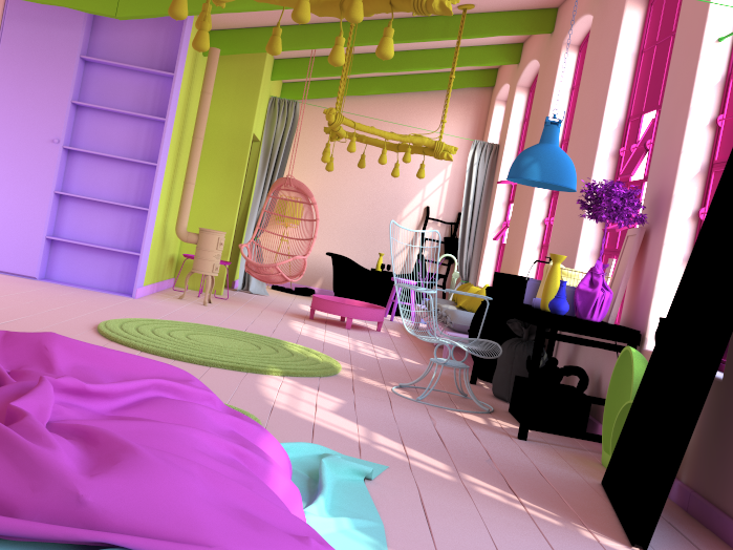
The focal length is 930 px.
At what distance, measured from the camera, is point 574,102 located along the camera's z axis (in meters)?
10.1

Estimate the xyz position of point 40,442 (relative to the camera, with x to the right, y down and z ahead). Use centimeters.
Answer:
(-80, 41, 229)

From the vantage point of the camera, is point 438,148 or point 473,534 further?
point 438,148

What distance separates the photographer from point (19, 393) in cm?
277

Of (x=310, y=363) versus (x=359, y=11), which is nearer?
(x=359, y=11)

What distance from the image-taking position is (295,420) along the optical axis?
5.19 m

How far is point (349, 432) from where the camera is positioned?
5.13 m

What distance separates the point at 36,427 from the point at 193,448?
54 cm

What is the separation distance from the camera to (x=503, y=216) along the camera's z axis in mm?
12866

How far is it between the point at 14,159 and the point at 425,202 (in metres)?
7.23

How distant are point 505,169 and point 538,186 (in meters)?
5.78

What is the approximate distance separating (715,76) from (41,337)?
446 cm

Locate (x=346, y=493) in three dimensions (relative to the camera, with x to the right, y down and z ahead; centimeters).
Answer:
(-8, 91, 392)

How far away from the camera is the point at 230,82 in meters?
11.7

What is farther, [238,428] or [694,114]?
[694,114]

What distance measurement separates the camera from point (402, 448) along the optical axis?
16.4 feet

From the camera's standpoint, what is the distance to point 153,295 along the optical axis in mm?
10249

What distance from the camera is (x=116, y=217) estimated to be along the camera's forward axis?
9.76 m

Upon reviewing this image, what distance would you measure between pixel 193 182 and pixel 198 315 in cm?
181

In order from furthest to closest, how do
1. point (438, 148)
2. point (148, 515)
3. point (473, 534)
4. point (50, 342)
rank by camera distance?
point (438, 148), point (473, 534), point (50, 342), point (148, 515)

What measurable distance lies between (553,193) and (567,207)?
5.57 feet

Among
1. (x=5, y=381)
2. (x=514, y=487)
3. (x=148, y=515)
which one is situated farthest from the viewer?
(x=514, y=487)

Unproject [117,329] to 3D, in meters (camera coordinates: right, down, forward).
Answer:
(-1.84, 0.40, 6.92)
